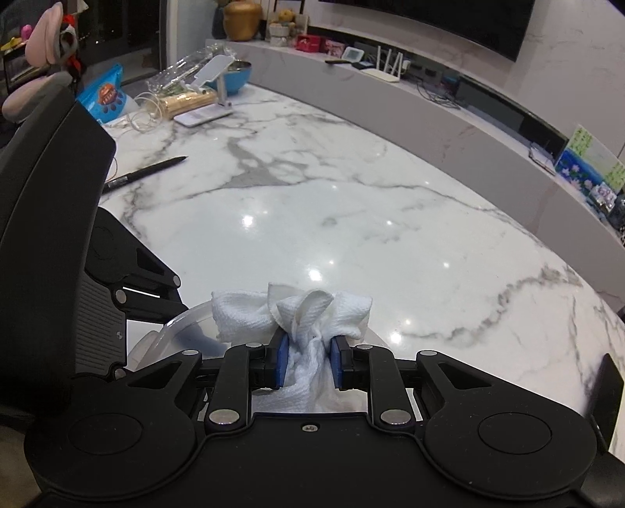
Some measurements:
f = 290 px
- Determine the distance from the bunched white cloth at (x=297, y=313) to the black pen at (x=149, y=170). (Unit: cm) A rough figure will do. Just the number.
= 34
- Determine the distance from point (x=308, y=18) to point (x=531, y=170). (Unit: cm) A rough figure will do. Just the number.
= 163
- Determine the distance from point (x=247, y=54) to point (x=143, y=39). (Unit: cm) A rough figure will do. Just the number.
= 150
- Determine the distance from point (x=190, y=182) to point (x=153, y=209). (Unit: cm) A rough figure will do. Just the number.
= 6
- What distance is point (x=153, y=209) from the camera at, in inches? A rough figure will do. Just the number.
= 12
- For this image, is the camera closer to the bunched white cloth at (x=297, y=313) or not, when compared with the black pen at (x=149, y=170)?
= Yes.
